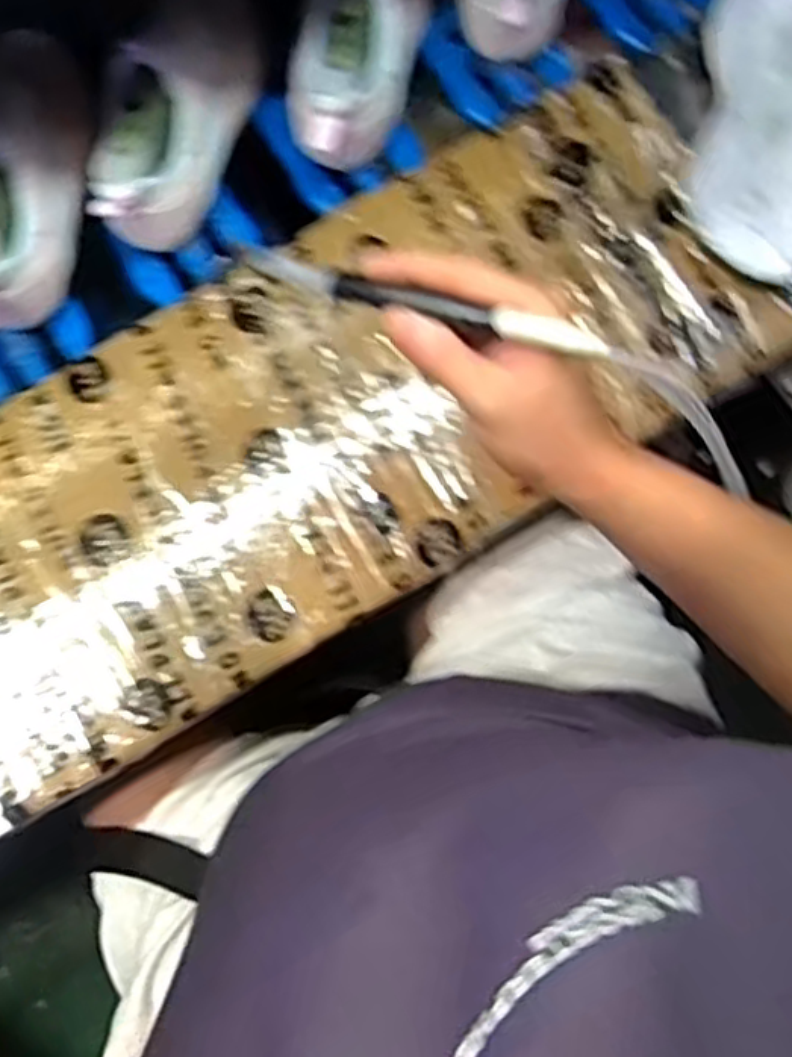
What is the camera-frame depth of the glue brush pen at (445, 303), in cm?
42.9
